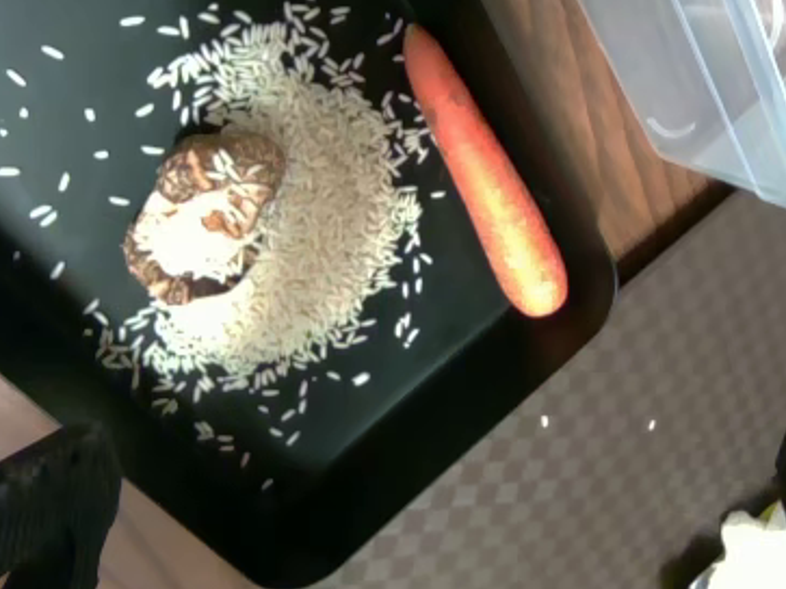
Input: Along whichever side is longest, how long is the carrot at (507, 221)? Reply in plain English.
Output: Best guess, 133 mm.
Input: Is the breadth of the carrot at (507, 221) smaller than 9.7 mm? Yes or no?
Output: no
